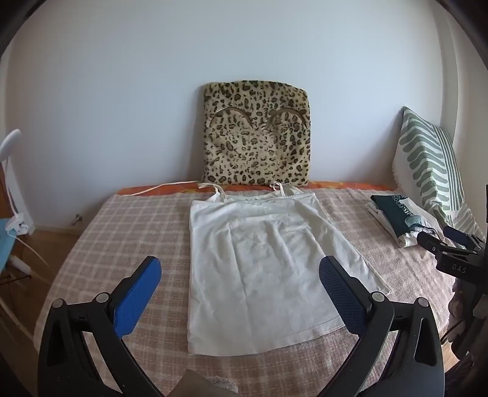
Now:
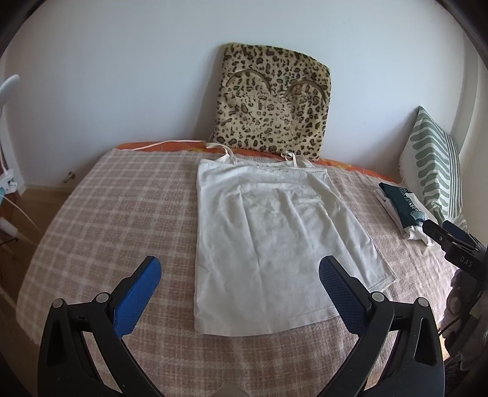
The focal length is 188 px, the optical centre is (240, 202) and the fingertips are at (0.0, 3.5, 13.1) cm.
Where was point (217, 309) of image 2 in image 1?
[206, 334]
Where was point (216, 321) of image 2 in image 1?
[205, 343]
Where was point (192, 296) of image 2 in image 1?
[186, 323]
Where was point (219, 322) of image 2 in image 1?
[208, 344]
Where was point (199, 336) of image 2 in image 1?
[192, 356]
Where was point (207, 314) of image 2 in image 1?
[198, 338]
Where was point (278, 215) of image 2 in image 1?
[264, 246]
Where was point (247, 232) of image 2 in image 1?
[235, 266]
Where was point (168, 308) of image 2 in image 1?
[166, 334]
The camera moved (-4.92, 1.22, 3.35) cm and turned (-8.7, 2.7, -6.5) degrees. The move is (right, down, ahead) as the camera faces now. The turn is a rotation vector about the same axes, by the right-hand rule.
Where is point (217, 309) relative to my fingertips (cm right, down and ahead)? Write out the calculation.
Match in image 1: (206, 334)
Lens distortion: too large to triangulate
Depth ≈ 21.1 cm
Right of the camera ≈ -3.0 cm
Down from the camera ≈ 13.7 cm
Offset = (right, down, depth) − fingertips = (-3.0, 13.7, 21.1) − (0.0, 3.5, 13.1) = (-3.0, 10.2, 8.0) cm
Between the fingers? no
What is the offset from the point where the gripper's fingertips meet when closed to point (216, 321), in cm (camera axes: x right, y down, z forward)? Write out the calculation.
Match in image 1: (205, 343)
Lens distortion: too large to triangulate
Depth ≈ 19.6 cm
Right of the camera ≈ -3.0 cm
Down from the camera ≈ 14.5 cm
Offset = (right, down, depth) − fingertips = (-3.0, 14.5, 19.6) − (0.0, 3.5, 13.1) = (-3.0, 11.0, 6.5) cm
Between the fingers? no
